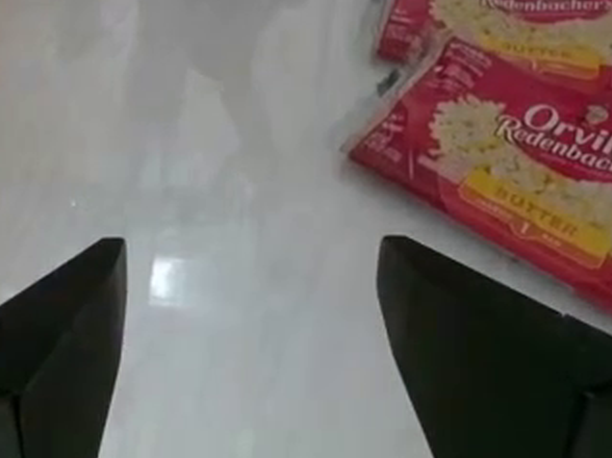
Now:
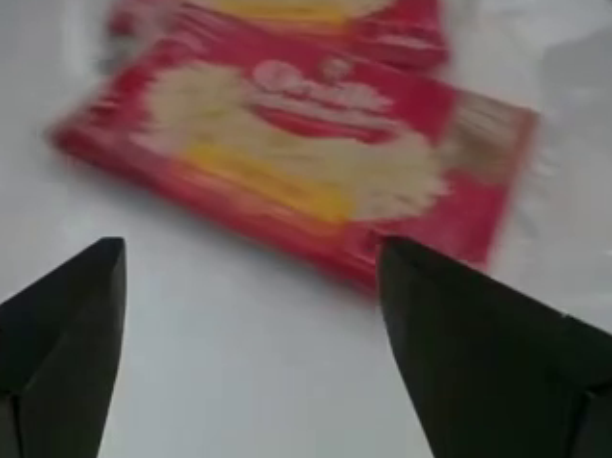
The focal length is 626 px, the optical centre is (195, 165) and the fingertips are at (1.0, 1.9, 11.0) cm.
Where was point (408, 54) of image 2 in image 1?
out of view
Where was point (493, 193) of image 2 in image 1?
out of view
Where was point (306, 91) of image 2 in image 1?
[568, 134]
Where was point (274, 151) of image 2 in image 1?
[543, 187]
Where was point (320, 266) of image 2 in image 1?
[586, 293]
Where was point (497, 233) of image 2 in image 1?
out of view
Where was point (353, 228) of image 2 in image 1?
out of view
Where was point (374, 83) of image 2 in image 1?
out of view
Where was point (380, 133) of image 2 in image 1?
out of view
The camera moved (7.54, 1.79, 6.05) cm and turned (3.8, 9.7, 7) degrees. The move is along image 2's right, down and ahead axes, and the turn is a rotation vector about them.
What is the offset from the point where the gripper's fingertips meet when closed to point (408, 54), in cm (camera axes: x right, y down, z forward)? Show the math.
In image 1: out of view, so can't triangulate
Estimated depth ~ 27.8 cm
Right of the camera = (x - centre x) * depth / focal length = (408 - 195) * 27.8 / 626 = 9.5 cm
Down from the camera = (y - centre y) * depth / focal length = (54 - 165) * 27.8 / 626 = -4.9 cm
Offset = (right, down, depth) - fingertips = (9.5, -4.9, 27.8) - (1.0, 1.9, 11.0) = (8.5, -6.8, 16.8) cm
Between the fingers? no
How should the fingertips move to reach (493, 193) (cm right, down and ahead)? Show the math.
In image 1: out of view, so can't triangulate
Estimated depth ~ 21.8 cm
Right of the camera = (x - centre x) * depth / focal length = (493 - 195) * 21.8 / 626 = 10.4 cm
Down from the camera = (y - centre y) * depth / focal length = (193 - 165) * 21.8 / 626 = 1.0 cm
Offset = (right, down, depth) - fingertips = (10.4, 1.0, 21.8) - (1.0, 1.9, 11.0) = (9.4, -0.9, 10.8) cm
Between the fingers? no
